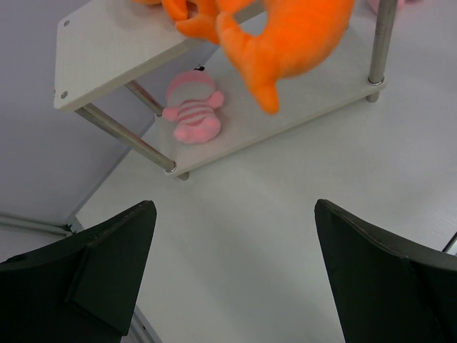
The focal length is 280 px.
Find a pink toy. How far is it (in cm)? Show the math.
Position in the image: (193, 96)
Edge pixels: (189, 143), (197, 70)
Size in pixels = sqrt((197 - 189)^2 + (143 - 70)^2) = 73 px
Real size ≈ 16.7 cm
Distance = focal length * real size / size in pixels = 280 * 16.7 / 73 = 64.1 cm
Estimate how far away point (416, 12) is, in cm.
62.4
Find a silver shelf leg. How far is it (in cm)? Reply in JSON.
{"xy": [150, 101], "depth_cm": 65.6}
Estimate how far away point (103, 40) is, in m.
0.399
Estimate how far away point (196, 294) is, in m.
0.577
